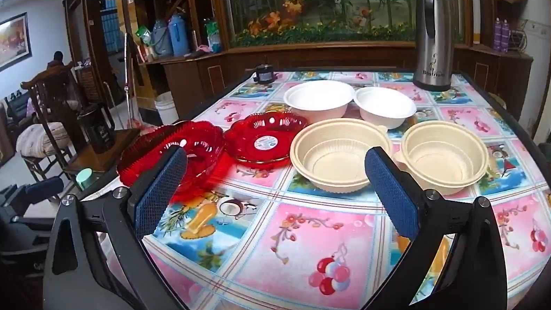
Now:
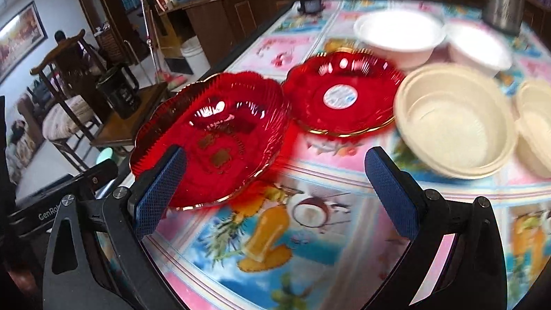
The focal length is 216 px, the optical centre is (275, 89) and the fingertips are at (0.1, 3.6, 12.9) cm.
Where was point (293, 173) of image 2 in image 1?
[224, 185]
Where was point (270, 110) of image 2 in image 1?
[214, 147]
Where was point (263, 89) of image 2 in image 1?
[212, 134]
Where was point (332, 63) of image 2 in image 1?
[265, 120]
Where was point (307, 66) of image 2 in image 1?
[246, 121]
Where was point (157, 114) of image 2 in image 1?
[138, 142]
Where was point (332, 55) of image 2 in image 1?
[265, 114]
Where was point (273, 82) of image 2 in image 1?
[219, 129]
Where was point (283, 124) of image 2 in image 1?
[220, 154]
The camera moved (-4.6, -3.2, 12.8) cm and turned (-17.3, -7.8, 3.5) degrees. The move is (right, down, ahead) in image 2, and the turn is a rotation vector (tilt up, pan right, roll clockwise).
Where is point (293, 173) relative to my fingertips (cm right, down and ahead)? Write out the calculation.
In image 1: (224, 185)
Lens distortion: too large to triangulate
Depth ≈ 20.5 cm
Right of the camera ≈ 1.8 cm
Down from the camera ≈ 8.4 cm
From the fingertips = (right, down, depth) - fingertips = (1.8, 8.4, 20.5) - (0.1, 3.6, 12.9) = (1.7, 4.8, 7.6) cm
Would the fingertips close on that exact spot? no
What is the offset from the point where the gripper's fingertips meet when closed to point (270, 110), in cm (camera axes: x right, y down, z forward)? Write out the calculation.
In image 1: (214, 147)
Lens distortion: too large to triangulate
Depth ≈ 25.9 cm
Right of the camera ≈ -0.7 cm
Down from the camera ≈ 2.4 cm
From the fingertips = (right, down, depth) - fingertips = (-0.7, 2.4, 25.9) - (0.1, 3.6, 12.9) = (-0.8, -1.2, 13.0) cm
Would the fingertips close on that exact spot? no
